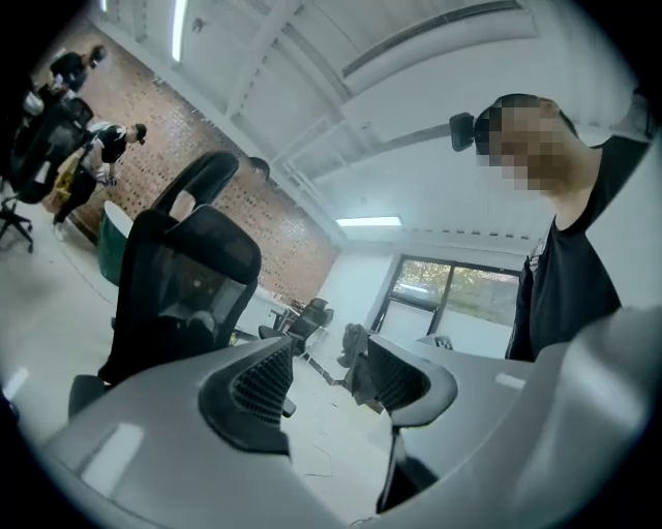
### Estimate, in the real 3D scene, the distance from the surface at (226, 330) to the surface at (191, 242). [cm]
39

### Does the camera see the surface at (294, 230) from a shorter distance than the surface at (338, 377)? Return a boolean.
false

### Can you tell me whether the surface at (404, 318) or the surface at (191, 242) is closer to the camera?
surface at (191, 242)

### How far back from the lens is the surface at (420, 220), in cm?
236

